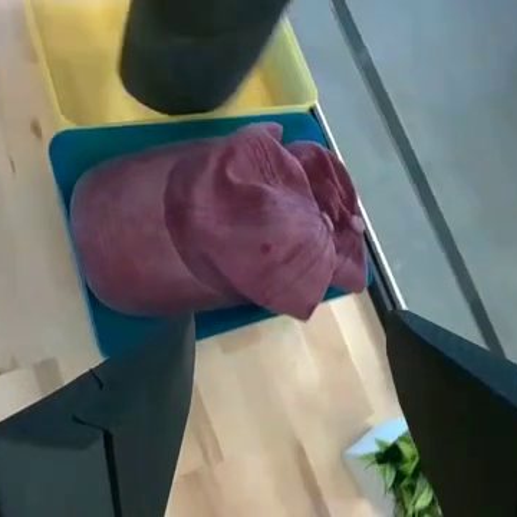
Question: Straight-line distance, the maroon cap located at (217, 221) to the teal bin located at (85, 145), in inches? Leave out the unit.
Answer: 5.3

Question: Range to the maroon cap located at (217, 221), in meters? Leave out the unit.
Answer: 0.363

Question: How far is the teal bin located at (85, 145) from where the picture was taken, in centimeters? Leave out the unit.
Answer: 39.1

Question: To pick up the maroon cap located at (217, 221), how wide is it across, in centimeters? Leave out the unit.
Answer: 14.2

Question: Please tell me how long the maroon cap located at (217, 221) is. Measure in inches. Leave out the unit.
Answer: 9.9

